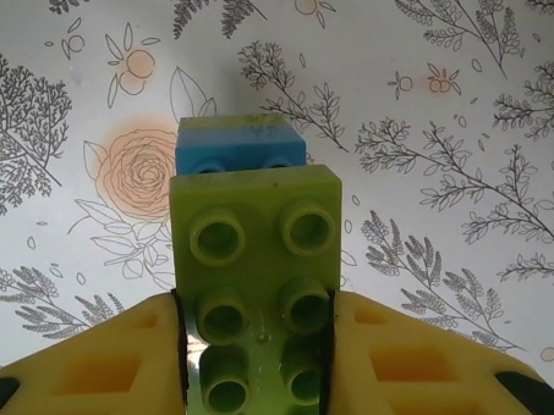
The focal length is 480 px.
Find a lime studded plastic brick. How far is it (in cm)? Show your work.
Location: (257, 231)
Endpoints: (180, 299), (328, 299)
Size in pixels = 328 - 180 = 148 px
Actual size ≈ 2.7 cm
Distance from the camera = focal length · actual size / size in pixels = 480 · 2.7 / 148 = 8.8 cm
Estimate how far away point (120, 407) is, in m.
0.058
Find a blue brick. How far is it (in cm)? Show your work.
Location: (262, 145)
Endpoints: (176, 151), (305, 146)
Size in pixels = √((305 - 176)² + (151 - 146)²) = 129 px
Actual size ≈ 3.1 cm
Distance from the camera = focal length · actual size / size in pixels = 480 · 3.1 / 129 = 11.5 cm
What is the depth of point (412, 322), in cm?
7.7
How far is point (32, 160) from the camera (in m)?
0.186
